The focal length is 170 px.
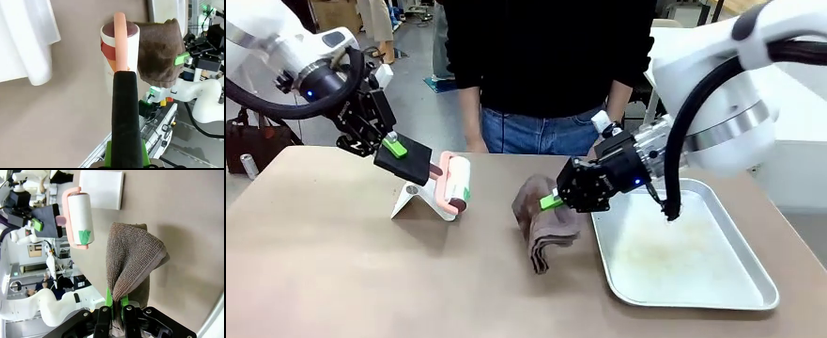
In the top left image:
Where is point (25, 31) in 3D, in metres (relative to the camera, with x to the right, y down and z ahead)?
(-0.079, -0.050, 0.138)

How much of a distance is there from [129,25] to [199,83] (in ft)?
2.482

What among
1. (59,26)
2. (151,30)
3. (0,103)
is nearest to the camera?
(0,103)

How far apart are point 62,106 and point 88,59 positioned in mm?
108

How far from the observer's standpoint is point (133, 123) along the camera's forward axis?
0.353ft

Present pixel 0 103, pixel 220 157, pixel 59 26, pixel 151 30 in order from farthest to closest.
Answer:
pixel 220 157
pixel 151 30
pixel 59 26
pixel 0 103

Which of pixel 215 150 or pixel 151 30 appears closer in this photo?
pixel 151 30

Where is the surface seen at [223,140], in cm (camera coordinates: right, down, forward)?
(224.4, 108.9, 273.5)

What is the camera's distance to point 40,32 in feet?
0.626

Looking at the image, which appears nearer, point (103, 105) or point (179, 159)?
point (103, 105)

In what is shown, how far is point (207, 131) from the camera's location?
2985 millimetres

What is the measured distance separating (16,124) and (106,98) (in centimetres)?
24.0

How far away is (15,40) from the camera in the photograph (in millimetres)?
138

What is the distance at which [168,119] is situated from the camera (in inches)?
46.48

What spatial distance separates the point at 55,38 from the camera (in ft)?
0.831

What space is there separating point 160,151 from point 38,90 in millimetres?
1330

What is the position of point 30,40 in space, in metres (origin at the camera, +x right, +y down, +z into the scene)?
(-0.077, -0.042, 0.144)

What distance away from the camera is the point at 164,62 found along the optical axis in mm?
345

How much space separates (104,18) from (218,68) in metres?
0.273

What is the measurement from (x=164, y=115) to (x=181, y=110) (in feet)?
9.048

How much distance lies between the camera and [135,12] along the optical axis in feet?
1.378

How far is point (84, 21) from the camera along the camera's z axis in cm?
30.6

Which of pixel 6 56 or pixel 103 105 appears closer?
pixel 6 56
